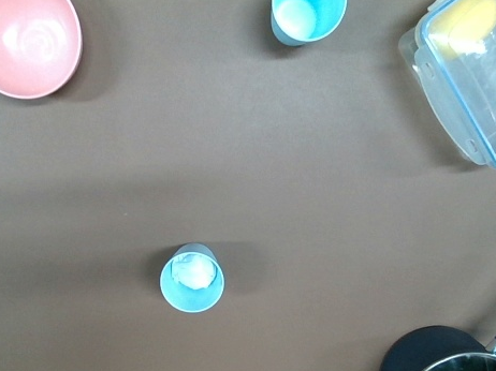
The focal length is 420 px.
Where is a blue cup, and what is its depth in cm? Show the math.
Pixel: (192, 278)
Opposite edges: (163, 295), (218, 265)
Apparent span = sqrt((218 - 163)**2 + (295 - 265)**2) = 63 px
Real span ~ 8.4 cm
Depth = focal length * real span / apparent span = 420 * 8.4 / 63 = 56.0 cm
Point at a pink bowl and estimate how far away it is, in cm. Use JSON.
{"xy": [17, 26], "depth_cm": 49.1}
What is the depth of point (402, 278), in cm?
58.5
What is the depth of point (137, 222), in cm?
56.6
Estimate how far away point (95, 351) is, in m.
0.616
